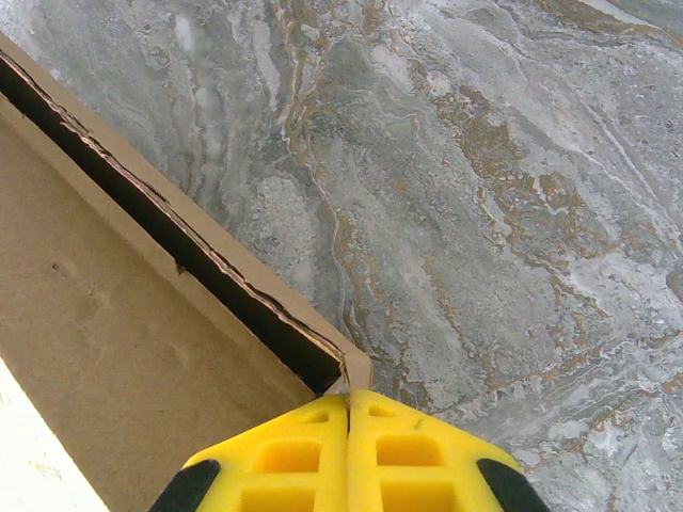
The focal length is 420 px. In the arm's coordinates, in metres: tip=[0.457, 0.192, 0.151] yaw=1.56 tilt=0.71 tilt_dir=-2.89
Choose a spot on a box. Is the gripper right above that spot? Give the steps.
Box: at (153, 341)
Going straight down, the gripper lands at: (400, 381)
Gap right in the picture ≈ -0.060 m
Gap up in the picture ≈ 0.017 m
Picture right, in the arm's axes = (cos(yaw), sin(yaw)) = (cos(1.56), sin(1.56)) = (0.011, 1.000)
Picture up, in the arm's axes = (-sin(yaw), cos(yaw)) = (-1.000, 0.011)
Move = gap right × picture right + gap up × picture up = -0.060 × (0.011, 1.000) + 0.017 × (-1.000, 0.011) = (-0.018, -0.060) m
Target = tip + move = (0.457, 0.192) + (-0.018, -0.060) = (0.439, 0.132) m
Length of the move = √((-0.018)² + (-0.060)²) = 0.063 m
Lined up (within 0.02 m)? 0.063 ≥ 0.02, so no
